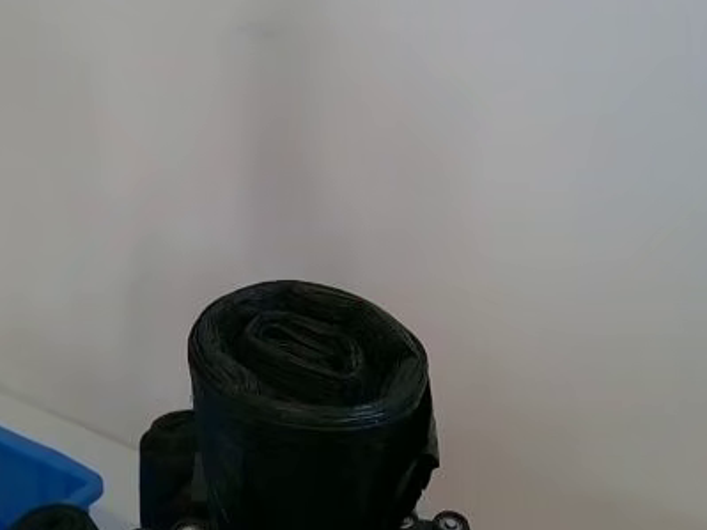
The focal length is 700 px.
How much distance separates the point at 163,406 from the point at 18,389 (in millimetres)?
176

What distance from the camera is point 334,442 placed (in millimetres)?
106

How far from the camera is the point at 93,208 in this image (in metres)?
0.535

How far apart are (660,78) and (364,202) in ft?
0.570

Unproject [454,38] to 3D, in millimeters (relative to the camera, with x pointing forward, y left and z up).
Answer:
(394, -55, 126)

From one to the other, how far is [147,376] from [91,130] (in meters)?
0.201

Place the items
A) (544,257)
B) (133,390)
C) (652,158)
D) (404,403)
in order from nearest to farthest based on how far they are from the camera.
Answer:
1. (404,403)
2. (652,158)
3. (544,257)
4. (133,390)

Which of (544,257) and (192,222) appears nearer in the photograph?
(544,257)

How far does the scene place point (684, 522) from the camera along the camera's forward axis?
0.405m

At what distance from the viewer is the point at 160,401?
55.4 cm

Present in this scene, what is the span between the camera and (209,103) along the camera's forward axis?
469 mm

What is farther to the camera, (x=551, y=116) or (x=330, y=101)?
(x=330, y=101)

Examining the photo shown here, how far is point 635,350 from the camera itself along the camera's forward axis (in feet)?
1.293

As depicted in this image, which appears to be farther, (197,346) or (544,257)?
(544,257)

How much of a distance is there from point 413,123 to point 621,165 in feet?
0.375

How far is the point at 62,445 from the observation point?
0.574 metres

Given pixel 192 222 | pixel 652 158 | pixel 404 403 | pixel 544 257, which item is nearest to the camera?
pixel 404 403

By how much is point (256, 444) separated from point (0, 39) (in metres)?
0.544

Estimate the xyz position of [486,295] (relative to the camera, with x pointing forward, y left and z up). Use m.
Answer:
(0.421, -0.077, -0.018)

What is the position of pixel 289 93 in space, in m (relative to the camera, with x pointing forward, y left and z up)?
(0.443, 0.041, 0.110)

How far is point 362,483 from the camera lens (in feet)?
0.373

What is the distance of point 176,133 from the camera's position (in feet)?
1.595

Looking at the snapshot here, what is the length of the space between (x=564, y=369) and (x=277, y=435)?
336mm
